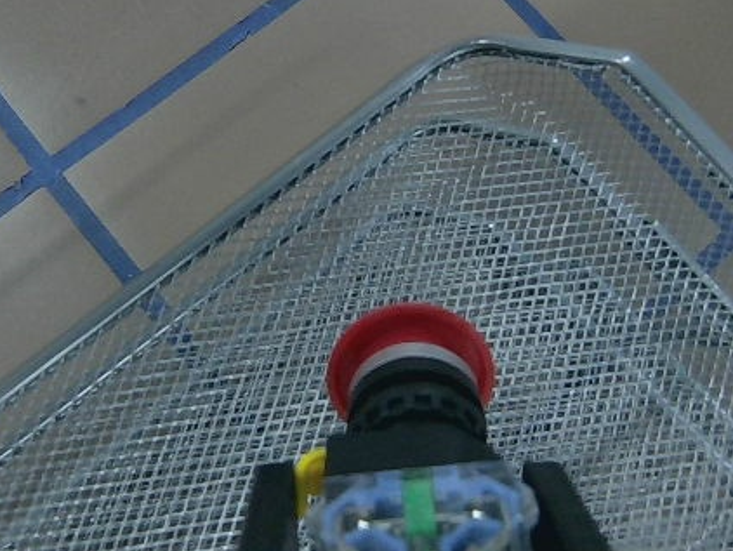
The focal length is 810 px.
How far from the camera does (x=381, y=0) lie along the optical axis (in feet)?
1.330

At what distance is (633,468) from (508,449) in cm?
5.5

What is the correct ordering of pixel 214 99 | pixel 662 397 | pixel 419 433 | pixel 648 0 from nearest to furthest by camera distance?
pixel 419 433 < pixel 662 397 < pixel 214 99 < pixel 648 0

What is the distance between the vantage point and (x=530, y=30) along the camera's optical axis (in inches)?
16.15

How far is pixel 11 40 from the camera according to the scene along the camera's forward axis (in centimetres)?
38.4

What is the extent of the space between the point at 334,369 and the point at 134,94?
236 mm

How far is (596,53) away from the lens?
20.8 cm

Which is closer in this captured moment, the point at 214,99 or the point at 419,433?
the point at 419,433

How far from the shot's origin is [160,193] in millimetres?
377

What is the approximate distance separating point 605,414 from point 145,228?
0.223m

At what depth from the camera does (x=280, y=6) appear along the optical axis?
40.0 centimetres

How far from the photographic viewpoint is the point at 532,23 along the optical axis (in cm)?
41.1

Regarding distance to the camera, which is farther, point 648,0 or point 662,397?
point 648,0

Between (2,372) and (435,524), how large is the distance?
280 mm

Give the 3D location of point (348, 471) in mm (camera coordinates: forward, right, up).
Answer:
(146, -3, -35)

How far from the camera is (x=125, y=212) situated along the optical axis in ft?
1.228

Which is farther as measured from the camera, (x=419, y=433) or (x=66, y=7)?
(x=66, y=7)

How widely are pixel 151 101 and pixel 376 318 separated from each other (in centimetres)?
23.3

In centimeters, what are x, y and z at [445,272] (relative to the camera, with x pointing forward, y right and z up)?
(37.1, 3.6, 0.2)

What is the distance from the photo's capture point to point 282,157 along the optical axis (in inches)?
15.18

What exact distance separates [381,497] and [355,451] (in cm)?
1.8

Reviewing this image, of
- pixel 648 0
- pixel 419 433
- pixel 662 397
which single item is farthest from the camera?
pixel 648 0

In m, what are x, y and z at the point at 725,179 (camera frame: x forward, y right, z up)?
(0.215, 0.095, 0.025)
